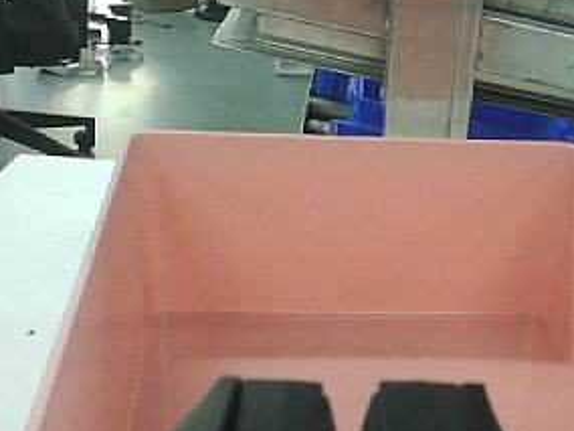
> distance camera point column 116, row 253
Report lengths in centimetres. No need to be exact.
43
> I need to know which is nearer the camera, point column 471, row 96 or point column 275, row 349.
point column 275, row 349
> What's the camera's distance to point column 449, row 427? Report lengths in centimetres. No need to be exact.
10
> What's the distance from my viewpoint to point column 348, row 146? Report lengths in centimetres. No need to be exact.
51
> So how far away from us is point column 124, row 168 in this picture? Report lengths in centimetres. No need to be exact.
47
